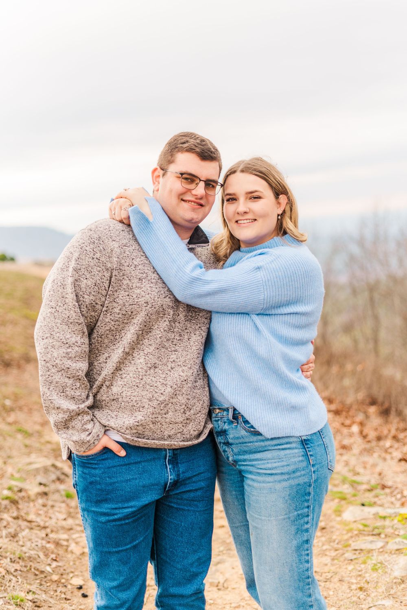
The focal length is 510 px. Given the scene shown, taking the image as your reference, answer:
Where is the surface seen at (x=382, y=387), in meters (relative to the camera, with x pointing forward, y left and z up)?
(10.21, -3.55, -1.64)

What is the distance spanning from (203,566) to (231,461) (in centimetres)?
57

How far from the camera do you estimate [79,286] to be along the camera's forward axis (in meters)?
2.14

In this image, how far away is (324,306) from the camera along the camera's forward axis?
27.4 meters

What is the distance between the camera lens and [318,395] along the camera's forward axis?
8.29 ft

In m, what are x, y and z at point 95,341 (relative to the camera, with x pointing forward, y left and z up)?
(2.26, 0.48, -0.16)

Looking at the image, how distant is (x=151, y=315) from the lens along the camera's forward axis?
2248 mm

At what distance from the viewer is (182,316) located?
234 cm

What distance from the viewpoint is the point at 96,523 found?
7.39 ft

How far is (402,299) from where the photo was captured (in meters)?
21.4

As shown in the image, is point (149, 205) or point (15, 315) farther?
point (15, 315)

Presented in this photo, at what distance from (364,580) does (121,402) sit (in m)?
2.56

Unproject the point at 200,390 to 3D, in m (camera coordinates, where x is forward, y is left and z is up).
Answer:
(2.36, 0.02, -0.39)

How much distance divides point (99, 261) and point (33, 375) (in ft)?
26.8

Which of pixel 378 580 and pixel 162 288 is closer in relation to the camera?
pixel 162 288

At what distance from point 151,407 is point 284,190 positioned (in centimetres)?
121

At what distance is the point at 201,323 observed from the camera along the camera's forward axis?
240 centimetres

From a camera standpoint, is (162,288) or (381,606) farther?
(381,606)

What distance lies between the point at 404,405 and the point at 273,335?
822 centimetres

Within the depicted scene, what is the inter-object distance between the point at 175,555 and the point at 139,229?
1.54 metres

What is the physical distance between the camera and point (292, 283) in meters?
2.29

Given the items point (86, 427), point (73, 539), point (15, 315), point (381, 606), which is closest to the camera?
point (86, 427)

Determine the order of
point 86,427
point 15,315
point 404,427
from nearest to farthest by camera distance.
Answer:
point 86,427, point 404,427, point 15,315
